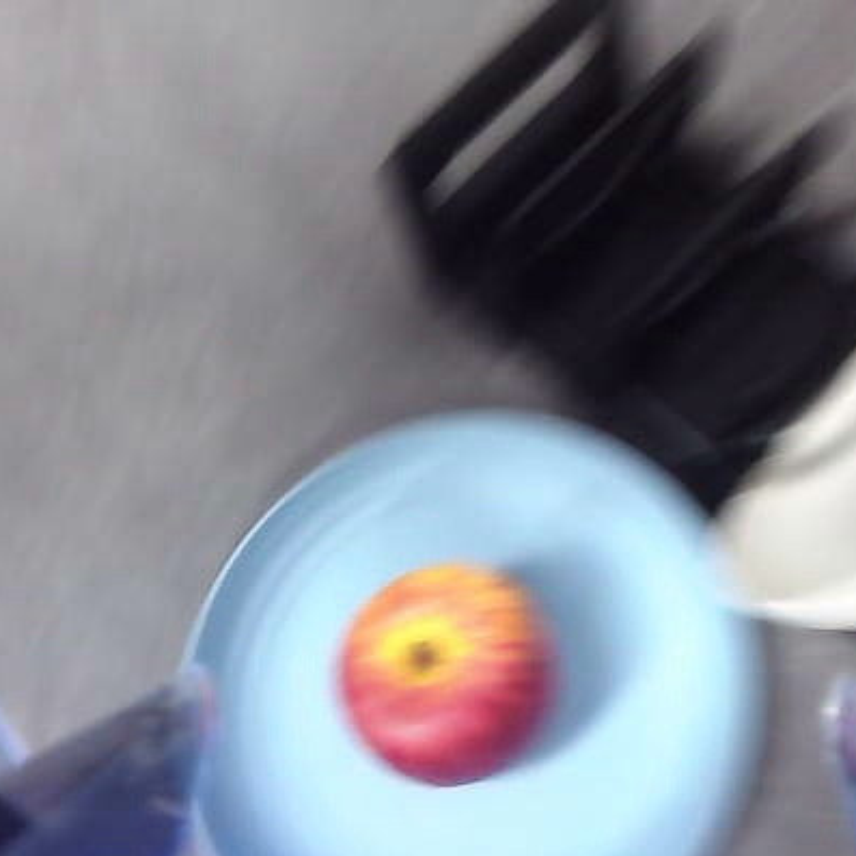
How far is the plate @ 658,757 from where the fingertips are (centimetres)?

Looks like 21.5 centimetres.

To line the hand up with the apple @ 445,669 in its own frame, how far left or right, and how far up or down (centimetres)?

The sideways and vertical offset from the gripper's axis to the apple @ 445,669 is 2.4 centimetres to the left and 7.6 centimetres down.

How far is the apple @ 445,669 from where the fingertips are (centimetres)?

Looks like 15.9 centimetres.

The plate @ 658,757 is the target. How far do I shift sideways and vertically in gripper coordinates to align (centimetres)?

Shift 4.6 centimetres to the right and 12.7 centimetres down.

